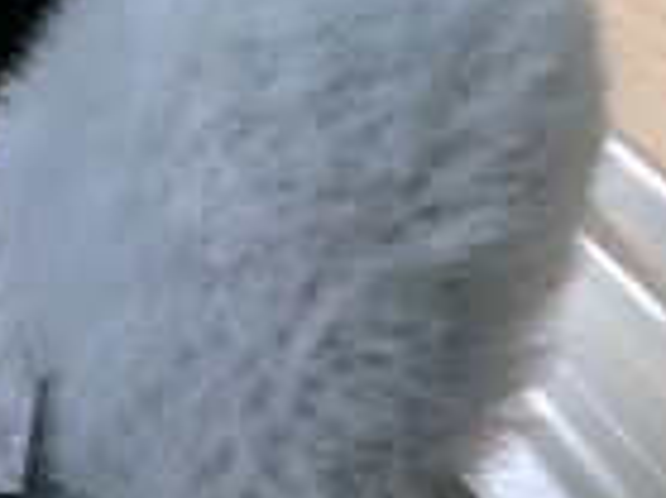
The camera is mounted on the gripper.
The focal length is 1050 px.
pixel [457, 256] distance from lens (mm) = 72
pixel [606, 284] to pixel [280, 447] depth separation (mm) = 191
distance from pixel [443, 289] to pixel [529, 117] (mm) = 13
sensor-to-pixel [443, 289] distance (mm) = 72
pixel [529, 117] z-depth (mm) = 74
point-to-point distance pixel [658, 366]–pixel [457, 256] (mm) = 196
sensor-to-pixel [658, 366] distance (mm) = 255
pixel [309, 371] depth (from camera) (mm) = 71
